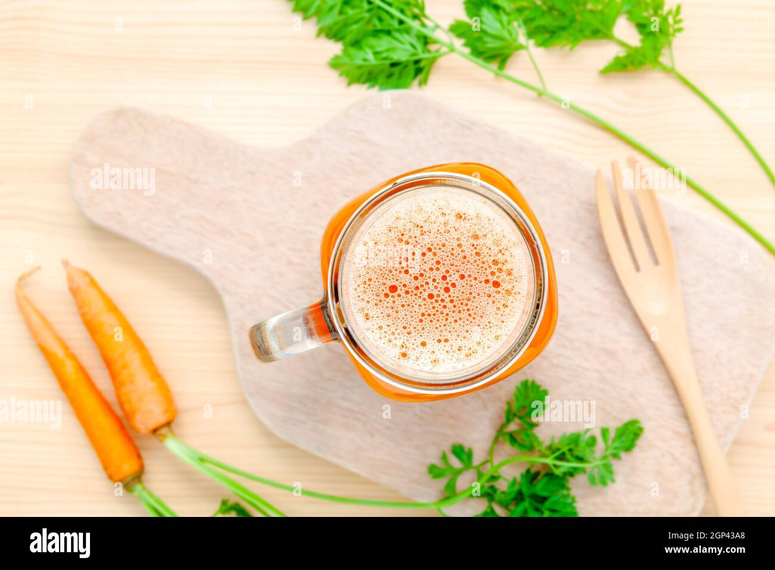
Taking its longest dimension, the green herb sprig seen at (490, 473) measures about 17.7 centimeters.
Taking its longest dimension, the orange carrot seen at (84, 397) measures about 9.3 centimeters.
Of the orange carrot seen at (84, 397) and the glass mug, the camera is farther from the orange carrot.
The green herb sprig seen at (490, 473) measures 4.9 centimeters across.
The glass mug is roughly 7.7 centimeters across.
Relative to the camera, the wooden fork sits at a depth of 34.3 centimeters.
